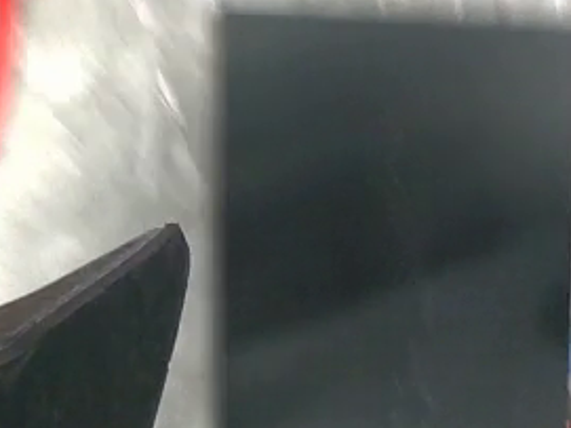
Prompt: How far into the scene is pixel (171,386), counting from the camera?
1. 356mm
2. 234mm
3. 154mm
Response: 2

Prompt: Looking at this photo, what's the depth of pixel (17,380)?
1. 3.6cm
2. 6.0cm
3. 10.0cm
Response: 3

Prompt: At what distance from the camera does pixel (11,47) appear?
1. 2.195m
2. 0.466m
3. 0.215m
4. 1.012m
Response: 3

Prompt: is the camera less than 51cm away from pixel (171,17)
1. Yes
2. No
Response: 1

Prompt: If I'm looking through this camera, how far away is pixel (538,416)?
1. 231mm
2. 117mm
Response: 1

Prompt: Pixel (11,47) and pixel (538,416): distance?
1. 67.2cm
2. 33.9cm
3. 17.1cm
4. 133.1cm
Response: 3

